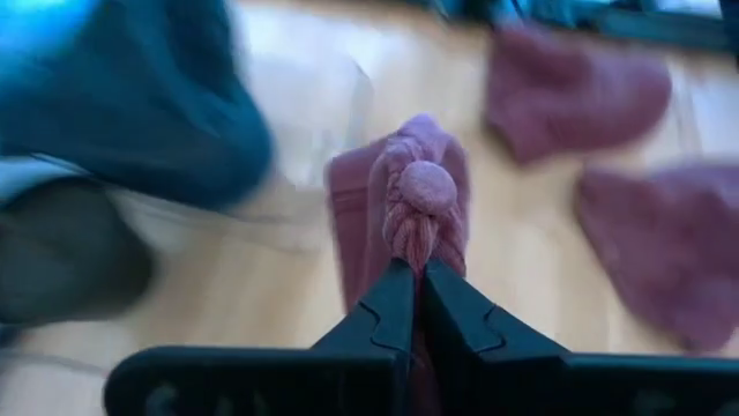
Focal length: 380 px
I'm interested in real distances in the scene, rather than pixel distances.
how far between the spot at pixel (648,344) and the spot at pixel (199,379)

425 millimetres

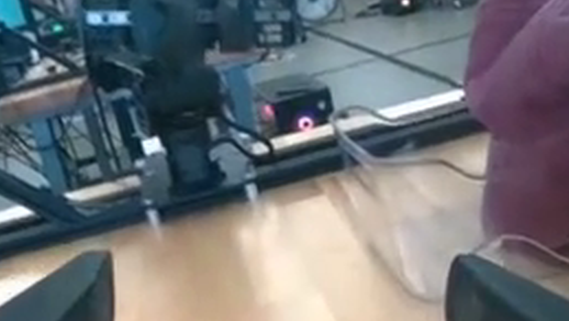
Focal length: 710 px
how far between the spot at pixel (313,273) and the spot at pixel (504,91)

196 millimetres

